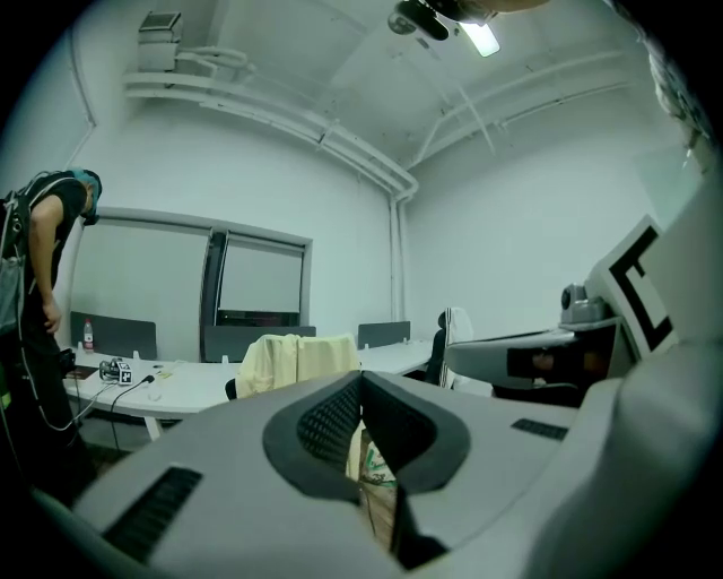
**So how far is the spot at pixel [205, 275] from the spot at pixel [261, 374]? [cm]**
119.5 cm

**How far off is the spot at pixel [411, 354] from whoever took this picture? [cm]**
139.9 cm

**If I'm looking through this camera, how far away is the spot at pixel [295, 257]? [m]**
1.544 m

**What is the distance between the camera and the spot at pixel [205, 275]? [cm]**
106.0 cm

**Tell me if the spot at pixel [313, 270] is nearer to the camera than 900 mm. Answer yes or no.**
no

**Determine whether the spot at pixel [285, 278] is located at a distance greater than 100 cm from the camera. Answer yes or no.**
yes

